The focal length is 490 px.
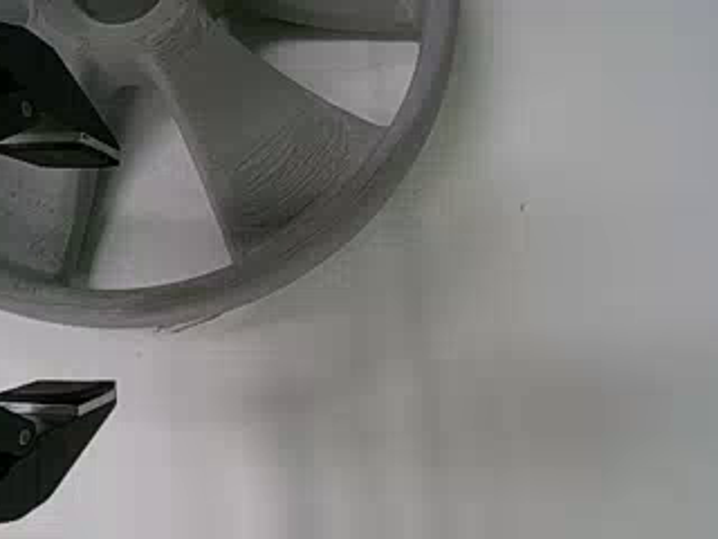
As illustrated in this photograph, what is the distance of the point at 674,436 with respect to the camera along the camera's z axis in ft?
0.773

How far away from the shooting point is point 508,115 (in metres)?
0.249

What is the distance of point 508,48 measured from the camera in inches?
9.97

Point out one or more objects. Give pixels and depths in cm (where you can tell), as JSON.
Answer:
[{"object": "hub", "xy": [167, 28], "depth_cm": 19.6}, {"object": "thin frayed strand", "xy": [185, 326]}]

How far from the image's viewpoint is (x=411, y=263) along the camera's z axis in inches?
9.40

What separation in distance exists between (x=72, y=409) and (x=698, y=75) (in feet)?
1.020

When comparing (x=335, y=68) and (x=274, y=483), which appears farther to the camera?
(x=335, y=68)

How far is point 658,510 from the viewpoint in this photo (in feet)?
0.760

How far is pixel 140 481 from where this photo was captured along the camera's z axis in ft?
0.727

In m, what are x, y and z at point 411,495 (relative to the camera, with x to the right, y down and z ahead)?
(0.024, 0.106, 0.227)

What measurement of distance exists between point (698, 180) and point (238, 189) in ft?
0.735

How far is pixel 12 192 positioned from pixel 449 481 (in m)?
0.240

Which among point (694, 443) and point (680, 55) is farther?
point (680, 55)

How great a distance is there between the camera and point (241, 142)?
8.43 inches

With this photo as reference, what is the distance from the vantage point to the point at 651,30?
0.844 feet

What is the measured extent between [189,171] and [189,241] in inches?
1.37

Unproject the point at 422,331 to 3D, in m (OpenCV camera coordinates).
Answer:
(0.030, 0.030, 0.236)

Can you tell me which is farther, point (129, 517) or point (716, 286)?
point (716, 286)
